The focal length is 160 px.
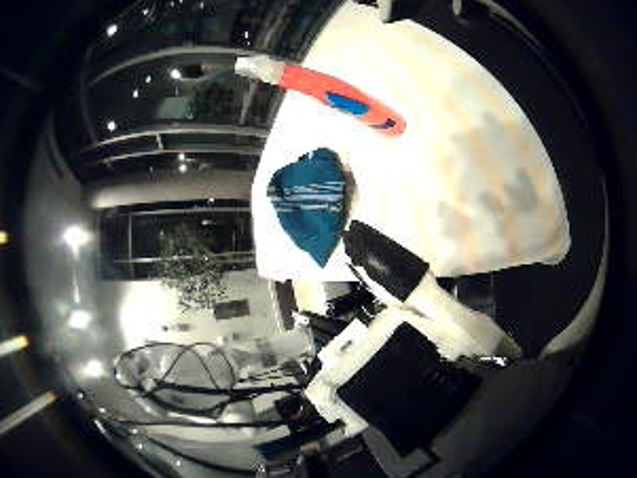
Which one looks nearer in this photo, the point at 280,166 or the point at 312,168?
the point at 312,168

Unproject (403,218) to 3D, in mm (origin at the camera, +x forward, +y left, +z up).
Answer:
(255, -145, 33)

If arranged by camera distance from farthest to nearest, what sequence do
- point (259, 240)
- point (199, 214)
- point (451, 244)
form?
point (199, 214) → point (259, 240) → point (451, 244)

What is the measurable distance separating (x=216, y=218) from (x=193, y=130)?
1938 mm

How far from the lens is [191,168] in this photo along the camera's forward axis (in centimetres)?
260.6

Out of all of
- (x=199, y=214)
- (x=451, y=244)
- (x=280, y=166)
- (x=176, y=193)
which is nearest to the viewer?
(x=451, y=244)

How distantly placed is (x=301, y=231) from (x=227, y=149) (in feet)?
8.527

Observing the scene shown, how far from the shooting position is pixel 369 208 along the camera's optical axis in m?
0.318

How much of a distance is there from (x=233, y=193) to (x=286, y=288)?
201.2 cm

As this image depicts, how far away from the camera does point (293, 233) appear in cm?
42.6

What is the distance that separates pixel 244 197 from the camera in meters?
2.639

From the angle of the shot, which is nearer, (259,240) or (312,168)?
(312,168)

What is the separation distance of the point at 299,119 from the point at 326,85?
545 mm

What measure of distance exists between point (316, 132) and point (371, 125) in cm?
31.8

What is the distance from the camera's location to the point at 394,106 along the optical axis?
227 millimetres

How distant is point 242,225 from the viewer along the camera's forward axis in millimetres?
3292

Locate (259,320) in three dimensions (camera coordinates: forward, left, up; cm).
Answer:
(283.6, 114.4, -159.8)

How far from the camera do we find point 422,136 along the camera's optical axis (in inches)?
7.89

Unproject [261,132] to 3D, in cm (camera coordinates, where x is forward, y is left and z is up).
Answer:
(194.5, 82.5, 153.1)

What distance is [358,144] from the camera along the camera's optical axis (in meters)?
0.322

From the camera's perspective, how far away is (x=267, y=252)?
3.487 ft

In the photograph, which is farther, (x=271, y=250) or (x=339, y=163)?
(x=271, y=250)

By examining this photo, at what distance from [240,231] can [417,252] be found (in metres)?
3.537
